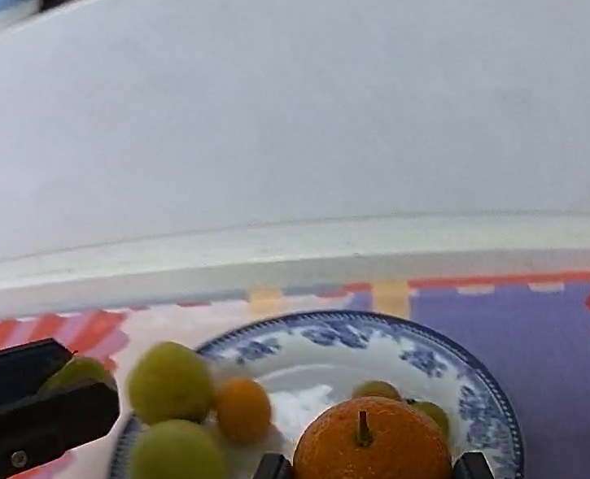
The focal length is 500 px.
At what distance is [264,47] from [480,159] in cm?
15.3

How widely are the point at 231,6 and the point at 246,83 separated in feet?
0.17

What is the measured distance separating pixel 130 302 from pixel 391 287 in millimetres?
199

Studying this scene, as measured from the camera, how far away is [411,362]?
0.922 feet

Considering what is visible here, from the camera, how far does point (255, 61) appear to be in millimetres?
296

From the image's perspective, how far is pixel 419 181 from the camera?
32.1cm

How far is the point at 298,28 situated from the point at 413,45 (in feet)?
0.22

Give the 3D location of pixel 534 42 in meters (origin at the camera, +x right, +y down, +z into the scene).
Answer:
(0.136, -0.125, 0.262)

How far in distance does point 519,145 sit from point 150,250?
27.1 centimetres

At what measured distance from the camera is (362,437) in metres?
0.10

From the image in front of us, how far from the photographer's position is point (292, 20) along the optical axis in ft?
0.92

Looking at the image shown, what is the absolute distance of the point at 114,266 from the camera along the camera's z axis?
0.38 m

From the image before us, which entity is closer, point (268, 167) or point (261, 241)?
point (268, 167)

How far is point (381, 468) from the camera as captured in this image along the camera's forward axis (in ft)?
0.31

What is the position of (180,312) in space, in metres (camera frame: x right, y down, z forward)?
(-0.085, 0.052, 0.363)

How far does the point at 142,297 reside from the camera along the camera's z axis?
0.37 m

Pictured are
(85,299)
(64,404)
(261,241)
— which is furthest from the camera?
(85,299)

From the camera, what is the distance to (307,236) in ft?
1.14

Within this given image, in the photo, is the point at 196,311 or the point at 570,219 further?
the point at 196,311

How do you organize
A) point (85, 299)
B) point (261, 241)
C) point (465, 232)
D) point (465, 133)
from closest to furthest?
point (465, 133)
point (465, 232)
point (261, 241)
point (85, 299)

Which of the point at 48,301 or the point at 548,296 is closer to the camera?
the point at 548,296

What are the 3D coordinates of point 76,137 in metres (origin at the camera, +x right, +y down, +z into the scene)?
(-0.157, -0.078, 0.335)

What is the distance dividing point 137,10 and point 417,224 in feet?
0.77
